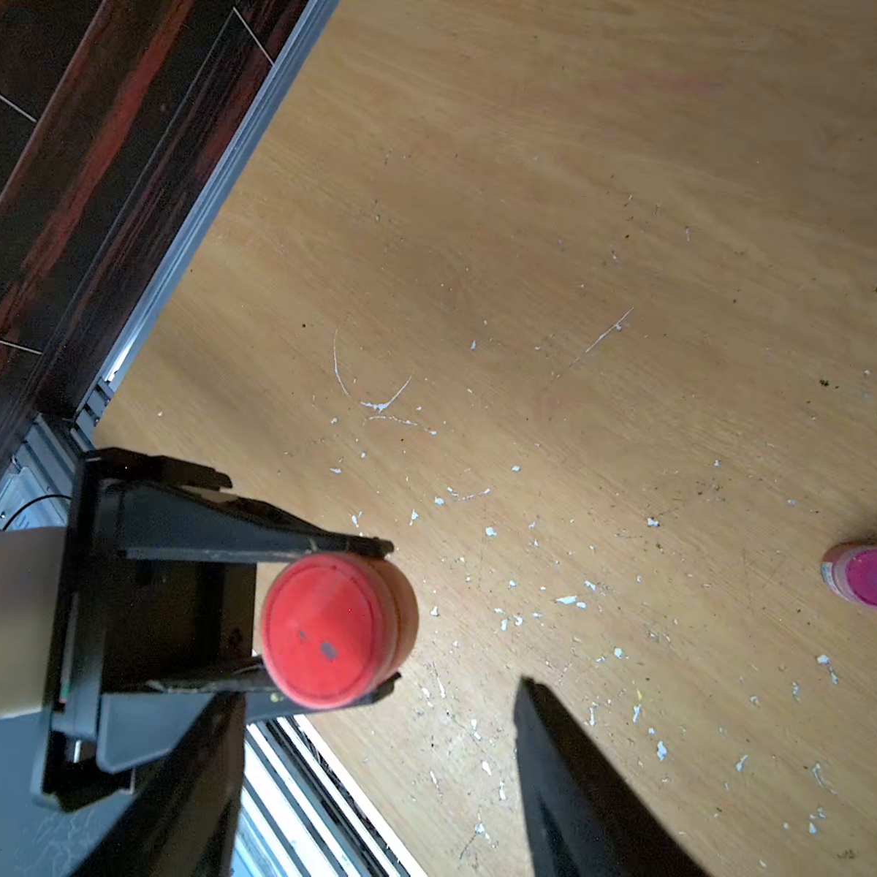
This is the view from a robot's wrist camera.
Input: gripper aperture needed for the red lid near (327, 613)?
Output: 3.3 cm.
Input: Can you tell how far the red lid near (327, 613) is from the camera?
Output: 11.6 cm.
